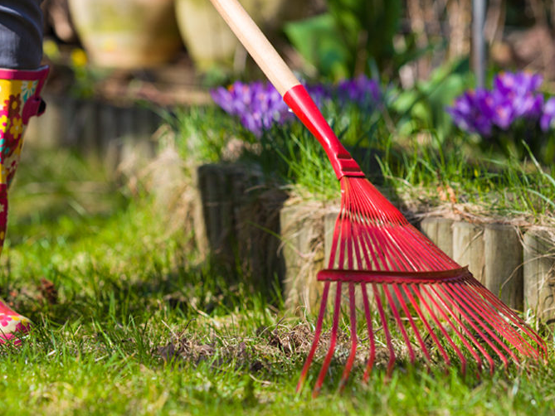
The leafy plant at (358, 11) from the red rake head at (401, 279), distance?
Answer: ~1.33 meters
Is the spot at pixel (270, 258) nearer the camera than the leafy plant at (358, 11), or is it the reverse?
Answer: the spot at pixel (270, 258)
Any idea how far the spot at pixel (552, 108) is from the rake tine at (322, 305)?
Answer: ~0.93 meters
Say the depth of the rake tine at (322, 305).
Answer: ~1.48 meters
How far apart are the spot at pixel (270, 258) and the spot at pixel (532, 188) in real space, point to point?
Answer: ~0.41 meters
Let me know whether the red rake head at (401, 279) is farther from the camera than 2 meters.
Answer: no
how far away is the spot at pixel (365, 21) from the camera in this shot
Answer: ~2.78 meters
